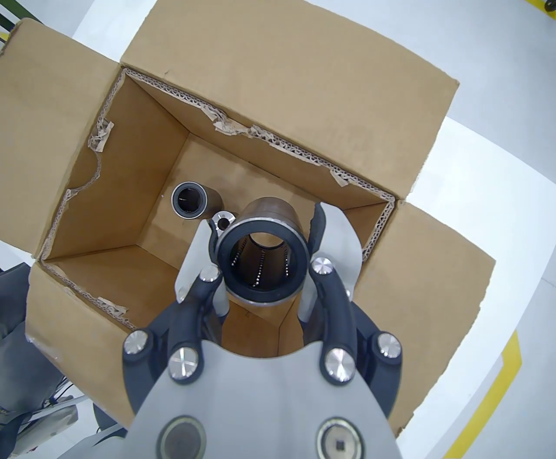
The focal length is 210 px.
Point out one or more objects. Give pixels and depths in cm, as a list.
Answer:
- brown cardboard box (143,173): 29.8 cm
- dark steel cylindrical bearing (260,267): 12.8 cm

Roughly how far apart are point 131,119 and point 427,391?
427mm

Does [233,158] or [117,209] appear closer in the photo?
[117,209]

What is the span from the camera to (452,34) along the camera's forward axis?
1.014ft

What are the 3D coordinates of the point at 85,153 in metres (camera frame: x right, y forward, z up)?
(-0.194, 0.210, 0.070)

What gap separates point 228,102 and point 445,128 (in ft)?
1.139

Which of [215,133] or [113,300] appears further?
[215,133]

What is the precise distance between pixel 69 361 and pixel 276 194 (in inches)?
13.11

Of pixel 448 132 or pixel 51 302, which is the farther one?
pixel 448 132

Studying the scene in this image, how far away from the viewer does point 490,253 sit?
0.305 m

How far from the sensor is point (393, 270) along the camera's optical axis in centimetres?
17.5

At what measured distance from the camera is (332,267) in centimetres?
8.4

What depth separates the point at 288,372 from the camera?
58mm

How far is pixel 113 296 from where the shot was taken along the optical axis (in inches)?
8.81

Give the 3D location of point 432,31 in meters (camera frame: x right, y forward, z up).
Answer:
(0.283, 0.314, 0.324)

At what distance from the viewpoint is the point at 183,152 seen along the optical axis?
0.351m

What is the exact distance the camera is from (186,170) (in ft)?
1.152

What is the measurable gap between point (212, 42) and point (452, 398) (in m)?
0.613
